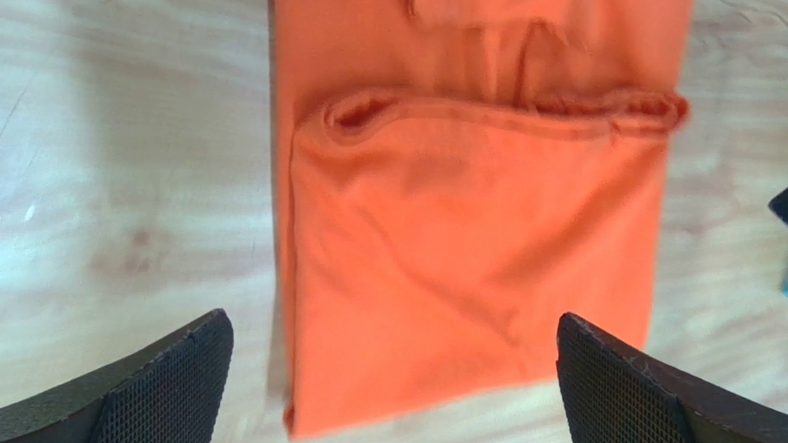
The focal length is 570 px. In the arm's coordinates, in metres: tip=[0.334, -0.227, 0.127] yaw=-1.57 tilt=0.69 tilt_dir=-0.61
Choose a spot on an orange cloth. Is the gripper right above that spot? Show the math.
Orange cloth: at (482, 109)
Going straight down, the gripper lands at: (288, 220)
Error right in the image ≈ 0.084 m
Error up in the image ≈ 0.045 m
Image right, in the arm's axes = (cos(yaw), sin(yaw)) = (cos(-1.57), sin(-1.57)) = (0.001, -1.000)
Image up, in the arm's axes = (-sin(yaw), cos(yaw)) = (1.000, 0.001)
Move = error right × image right + error up × image up = 0.084 × (0.001, -1.000) + 0.045 × (1.000, 0.001) = (0.045, -0.084) m
New position = tip + move = (0.334, -0.227) + (0.045, -0.084) = (0.379, -0.311) m
Distance to move = √(0.045² + (-0.084)²) = 0.095 m
Lined up (within 0.02 m)? 0.095 ≥ 0.02, so no
